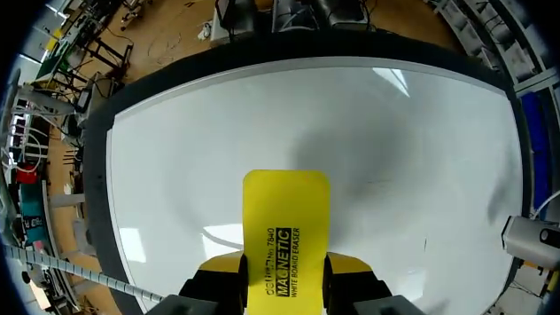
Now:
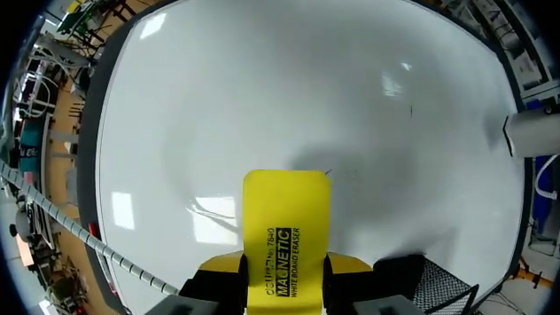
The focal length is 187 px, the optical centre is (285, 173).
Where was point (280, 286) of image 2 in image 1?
moved
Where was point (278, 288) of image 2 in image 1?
moved
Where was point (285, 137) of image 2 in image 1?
hidden
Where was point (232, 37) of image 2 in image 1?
hidden
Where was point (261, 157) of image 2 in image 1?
hidden
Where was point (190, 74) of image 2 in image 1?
[215, 242]
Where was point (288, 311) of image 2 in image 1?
moved
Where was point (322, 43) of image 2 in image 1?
[353, 200]
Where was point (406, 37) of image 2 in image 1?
[434, 150]
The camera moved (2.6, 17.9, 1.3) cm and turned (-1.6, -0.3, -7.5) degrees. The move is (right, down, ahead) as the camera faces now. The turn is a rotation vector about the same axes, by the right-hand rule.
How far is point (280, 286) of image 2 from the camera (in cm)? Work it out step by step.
Match in image 1: it moved, so can't triangulate
Depth by eye ≈ 8.9 cm
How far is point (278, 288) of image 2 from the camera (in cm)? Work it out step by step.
Match in image 1: it moved, so can't triangulate
Depth by eye ≈ 8.9 cm
